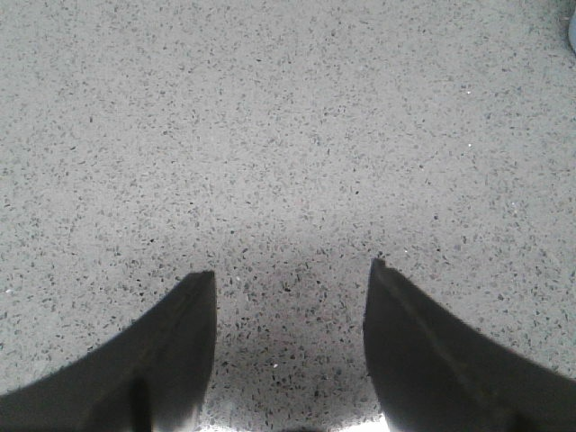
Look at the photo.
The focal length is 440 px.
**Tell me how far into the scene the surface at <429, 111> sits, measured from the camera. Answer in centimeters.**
28.6

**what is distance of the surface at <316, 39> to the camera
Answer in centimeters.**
30.6

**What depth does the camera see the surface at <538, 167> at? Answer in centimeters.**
27.2

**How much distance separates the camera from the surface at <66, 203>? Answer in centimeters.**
26.4

